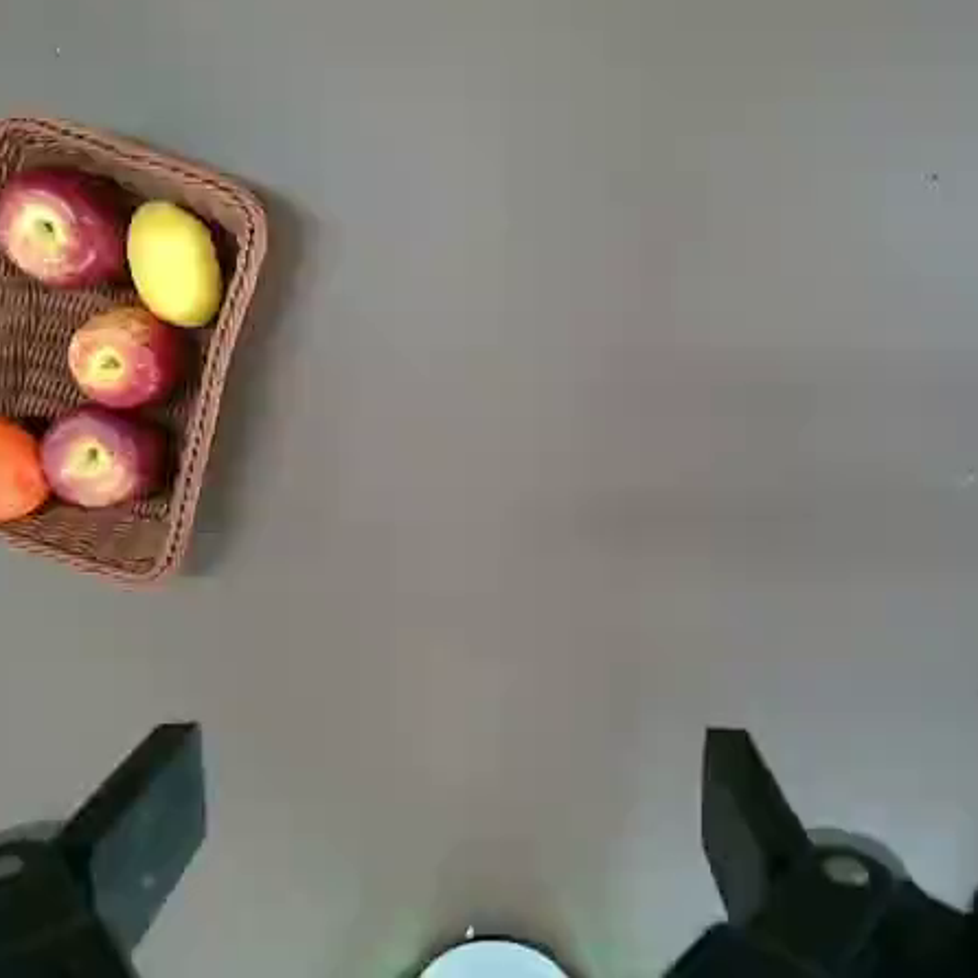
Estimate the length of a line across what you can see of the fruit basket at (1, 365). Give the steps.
Actual span ≈ 29.7 cm
Edges: (28, 548), (137, 144)
Span in the image = √((137 − 28)² + (548 − 144)²) = 418 px
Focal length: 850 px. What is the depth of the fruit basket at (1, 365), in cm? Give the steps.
Distance = focal length × actual span ÷ span in the image = 850 × 29.7 ÷ 418 = 60.4 cm
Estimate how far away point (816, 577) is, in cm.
66.5
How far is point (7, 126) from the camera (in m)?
0.552
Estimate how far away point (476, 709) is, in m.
0.697
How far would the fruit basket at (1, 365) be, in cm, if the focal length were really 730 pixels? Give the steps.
Distance = focal length × actual span ÷ span in the image = 730 × 29.7 ÷ 418 = 51.9 cm
